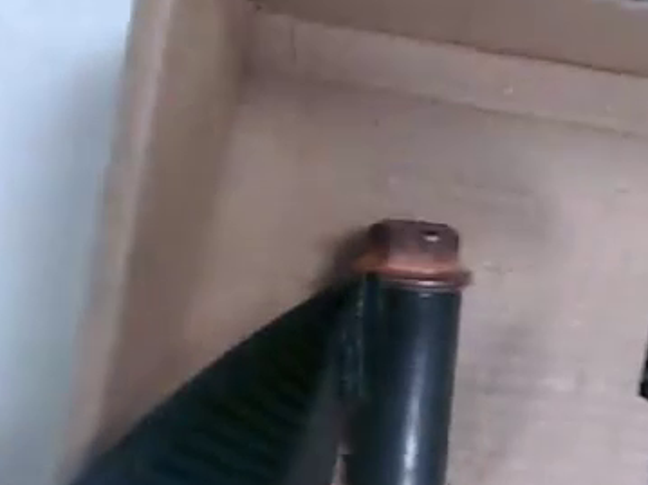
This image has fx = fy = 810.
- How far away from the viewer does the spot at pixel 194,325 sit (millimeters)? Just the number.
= 145
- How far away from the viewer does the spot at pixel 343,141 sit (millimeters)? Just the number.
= 141
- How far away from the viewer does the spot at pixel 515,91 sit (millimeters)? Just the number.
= 139
